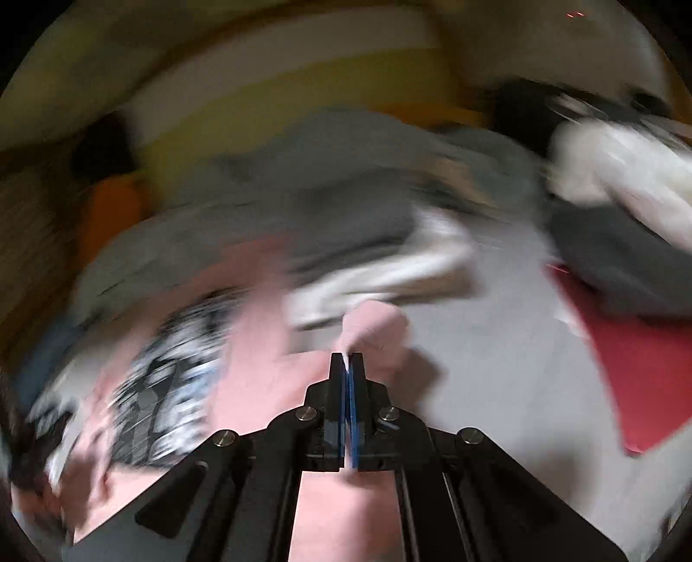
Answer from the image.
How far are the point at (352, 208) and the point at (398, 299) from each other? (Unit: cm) 11.1 centimeters or so.
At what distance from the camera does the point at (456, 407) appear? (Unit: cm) Somewhere near 16.3 centimeters.
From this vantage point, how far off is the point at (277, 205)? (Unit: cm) Estimated at 55.2 centimeters.
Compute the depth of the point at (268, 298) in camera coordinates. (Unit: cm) 35.7 centimeters, roughly.
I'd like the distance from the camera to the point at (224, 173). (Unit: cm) 81.7 centimeters or so.
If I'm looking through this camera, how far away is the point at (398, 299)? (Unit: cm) 28.0 centimeters.
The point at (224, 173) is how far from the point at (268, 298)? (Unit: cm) They're about 71.6 centimeters apart.
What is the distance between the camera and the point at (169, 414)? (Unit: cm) Around 21.7 centimeters.
